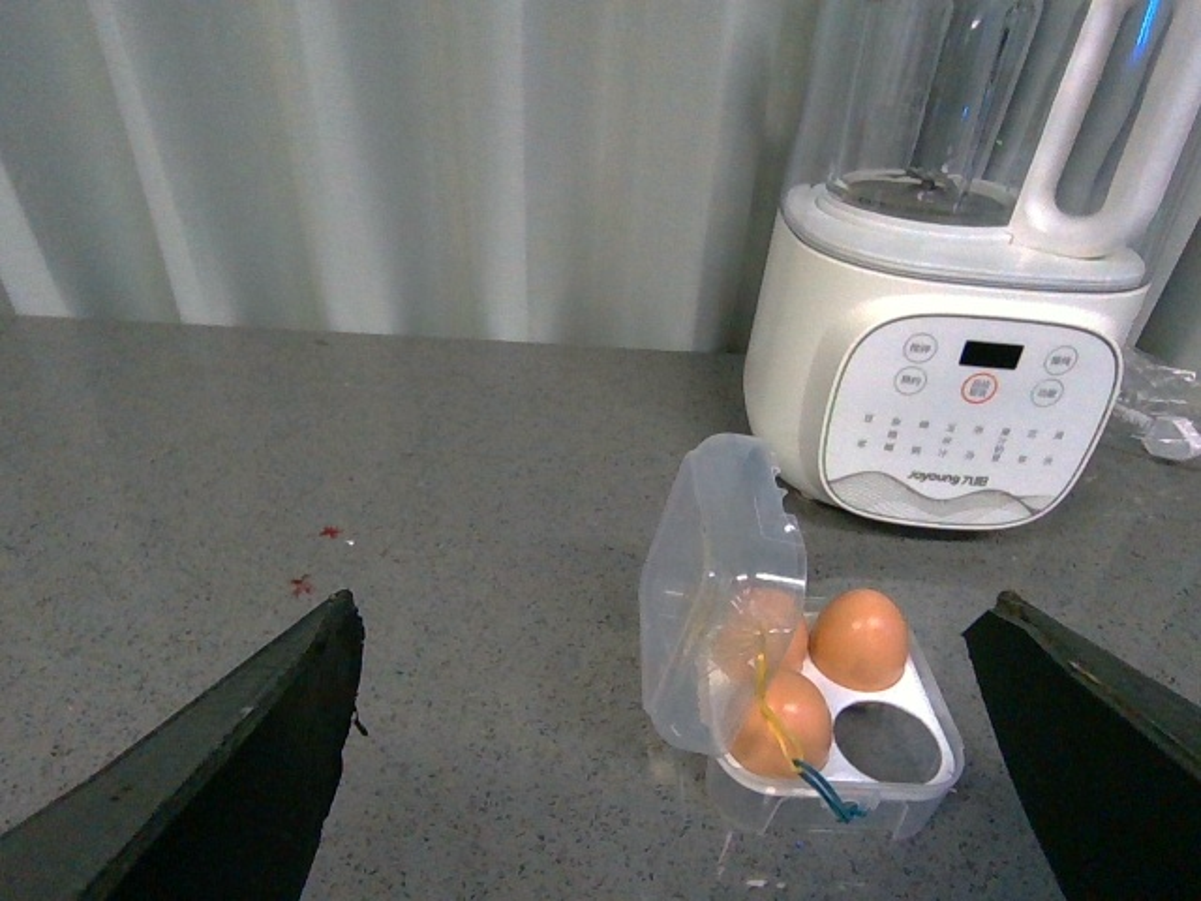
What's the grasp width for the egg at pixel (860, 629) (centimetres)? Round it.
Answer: approximately 4 cm
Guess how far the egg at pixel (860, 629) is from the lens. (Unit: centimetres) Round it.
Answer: approximately 32 cm
